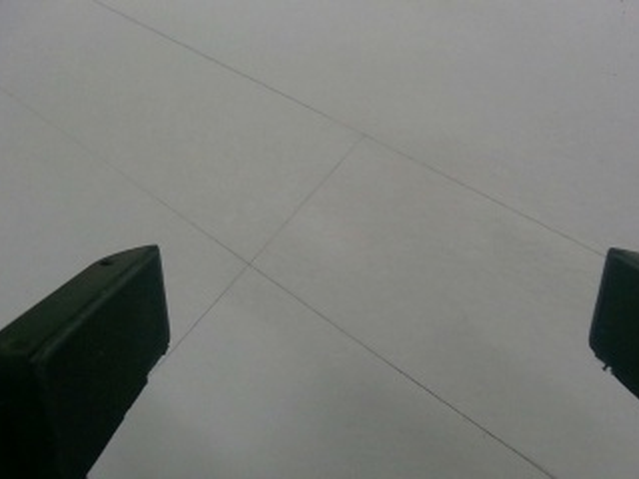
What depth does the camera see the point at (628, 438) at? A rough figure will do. 6 inches
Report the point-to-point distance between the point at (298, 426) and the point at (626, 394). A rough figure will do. 5 inches
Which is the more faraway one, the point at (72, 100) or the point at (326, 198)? the point at (72, 100)
